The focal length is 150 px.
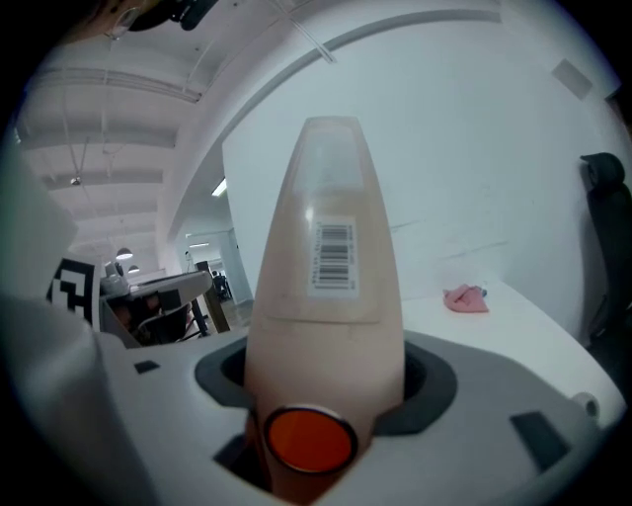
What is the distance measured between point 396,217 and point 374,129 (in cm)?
37.4

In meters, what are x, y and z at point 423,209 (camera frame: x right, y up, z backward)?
(0.370, 0.155, -0.462)

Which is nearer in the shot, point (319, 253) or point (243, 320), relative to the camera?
point (319, 253)

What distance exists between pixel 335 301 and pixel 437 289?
1.985ft

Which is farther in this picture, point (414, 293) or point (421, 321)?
point (414, 293)

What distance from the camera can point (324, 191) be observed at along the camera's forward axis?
99mm

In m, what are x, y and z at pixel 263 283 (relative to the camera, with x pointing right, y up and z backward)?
(-0.030, -0.016, -0.076)

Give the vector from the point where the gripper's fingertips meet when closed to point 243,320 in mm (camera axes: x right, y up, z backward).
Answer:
(-1753, -1529, -2945)

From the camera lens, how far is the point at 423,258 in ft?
1.60

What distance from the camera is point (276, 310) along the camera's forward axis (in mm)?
69

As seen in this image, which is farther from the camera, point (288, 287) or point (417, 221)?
point (417, 221)

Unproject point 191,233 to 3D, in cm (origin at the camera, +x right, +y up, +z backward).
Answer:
(-413.2, 59.3, -390.8)

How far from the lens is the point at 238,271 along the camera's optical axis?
4629 millimetres

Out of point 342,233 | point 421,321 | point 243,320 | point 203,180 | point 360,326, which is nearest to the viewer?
point 360,326

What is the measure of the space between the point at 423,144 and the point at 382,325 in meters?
0.66

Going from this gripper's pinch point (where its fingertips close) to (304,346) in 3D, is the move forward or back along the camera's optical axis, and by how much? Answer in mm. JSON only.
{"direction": "back", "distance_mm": 46}

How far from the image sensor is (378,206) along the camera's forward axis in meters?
0.09

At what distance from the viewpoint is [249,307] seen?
3861mm

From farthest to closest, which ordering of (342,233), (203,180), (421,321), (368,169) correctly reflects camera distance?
(203,180), (421,321), (368,169), (342,233)

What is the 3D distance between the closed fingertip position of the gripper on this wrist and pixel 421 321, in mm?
473

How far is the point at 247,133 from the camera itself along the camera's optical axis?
2.719 ft

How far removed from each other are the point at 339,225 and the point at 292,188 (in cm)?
4.5

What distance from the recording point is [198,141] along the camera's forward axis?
3.783 ft

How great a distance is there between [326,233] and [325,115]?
804 millimetres

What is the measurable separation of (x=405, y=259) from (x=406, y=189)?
261 mm

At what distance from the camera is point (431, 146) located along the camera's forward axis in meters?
0.40

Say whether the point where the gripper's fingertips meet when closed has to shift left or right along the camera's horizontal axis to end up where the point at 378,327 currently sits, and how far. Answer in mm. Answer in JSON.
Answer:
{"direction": "right", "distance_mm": 35}
